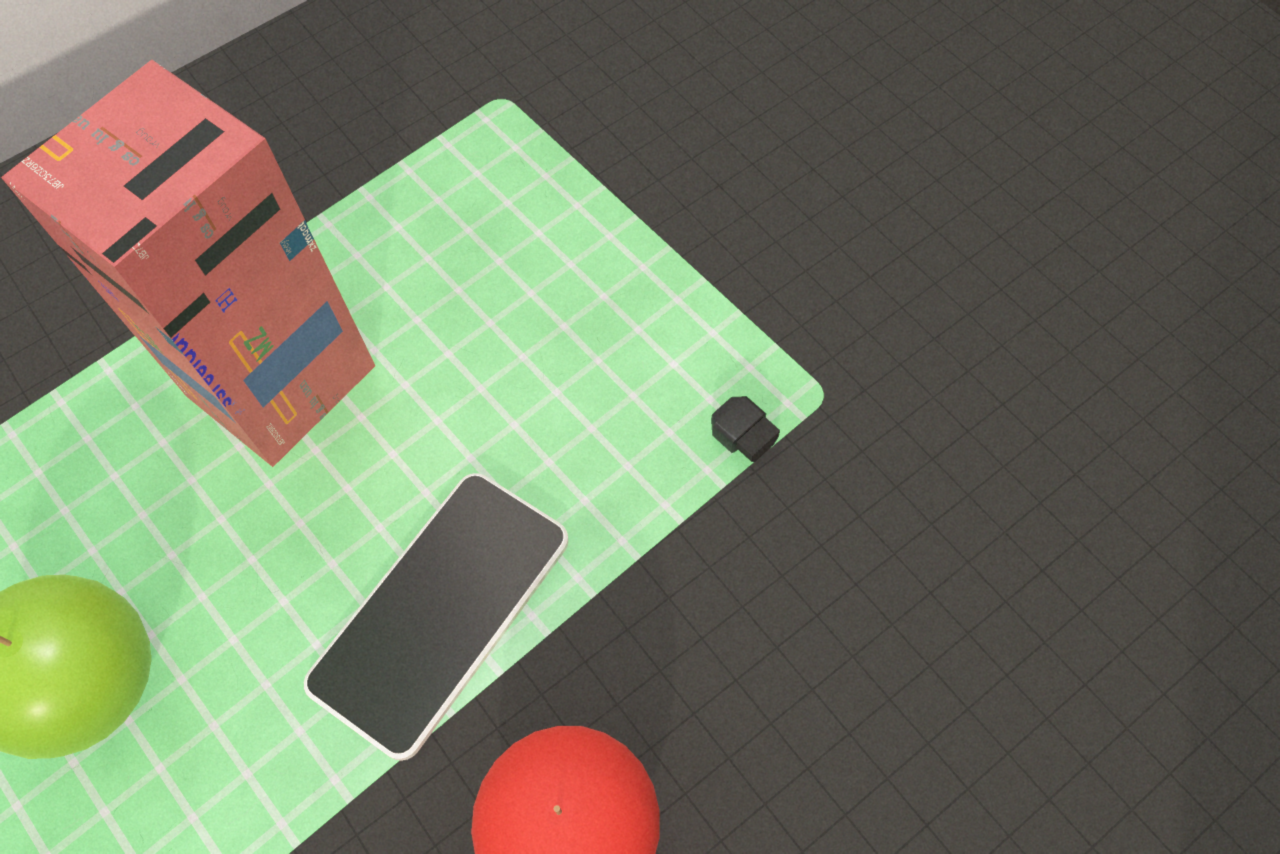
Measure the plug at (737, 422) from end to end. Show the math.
Real size ~ 3.5 cm
Edges: (721, 406), (766, 451)
Apparent size = sqrt((766 - 721)**2 + (451 - 406)**2) = 64 px
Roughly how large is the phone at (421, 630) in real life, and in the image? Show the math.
Real size ~ 14.0 cm
Edges: (351, 727), (520, 498)
Apparent size = sqrt((520 - 351)**2 + (727 - 498)**2) = 285 px
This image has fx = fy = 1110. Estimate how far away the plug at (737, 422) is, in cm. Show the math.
Depth = focal length * real size / apparent size = 1110 * 3.5 / 64 = 60.7 cm
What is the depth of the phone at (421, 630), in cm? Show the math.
Depth = focal length * real size / apparent size = 1110 * 14.0 / 285 = 54.5 cm
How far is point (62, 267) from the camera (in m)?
0.664
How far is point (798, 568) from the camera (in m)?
0.572
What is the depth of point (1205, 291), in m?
0.639
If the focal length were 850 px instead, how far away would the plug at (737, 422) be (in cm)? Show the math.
Depth = focal length * real size / apparent size = 850 * 3.5 / 64 = 46.5 cm
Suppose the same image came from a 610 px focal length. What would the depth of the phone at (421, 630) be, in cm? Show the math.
Depth = focal length * real size / apparent size = 610 * 14.0 / 285 = 30.0 cm
